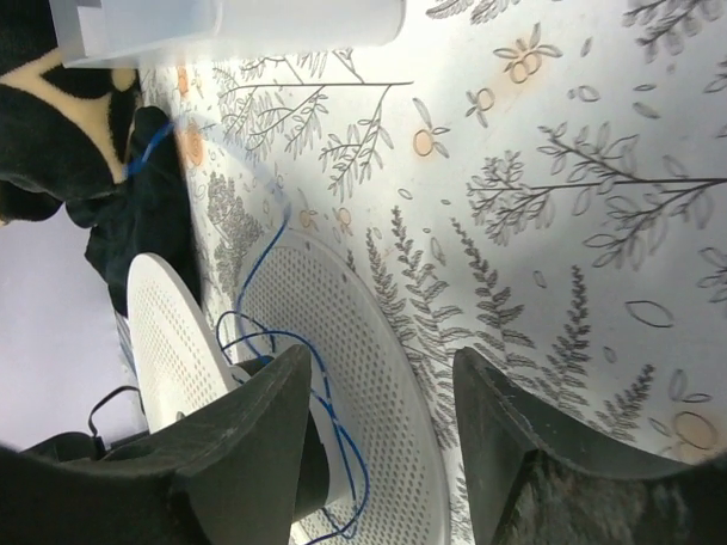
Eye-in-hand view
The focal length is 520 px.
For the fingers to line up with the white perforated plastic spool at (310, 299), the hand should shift thirty-four millimetres to the left.
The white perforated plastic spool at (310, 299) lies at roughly two hundred forty-six millimetres from the camera.
